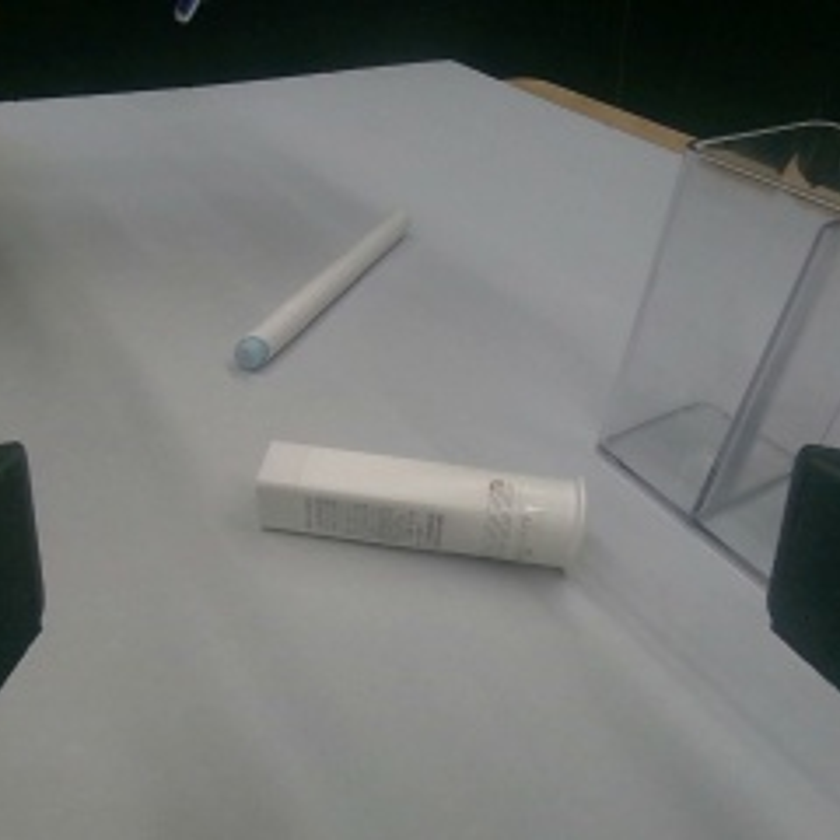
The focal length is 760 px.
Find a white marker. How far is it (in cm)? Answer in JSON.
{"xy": [323, 292], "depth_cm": 31.7}
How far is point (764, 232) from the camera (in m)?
0.18
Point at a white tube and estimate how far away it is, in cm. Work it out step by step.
Position in the image: (421, 502)
Edge pixels: (255, 484), (582, 525)
Size in pixels = sqrt((582 - 255)^2 + (525 - 484)^2) = 330 px
Physical size: about 8.7 cm
Depth = focal length * physical size / size in pixels = 760 * 8.7 / 330 = 20.0 cm
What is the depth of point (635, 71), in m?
1.39
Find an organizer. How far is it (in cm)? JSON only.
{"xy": [803, 330], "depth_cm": 18.0}
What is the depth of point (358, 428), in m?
0.26
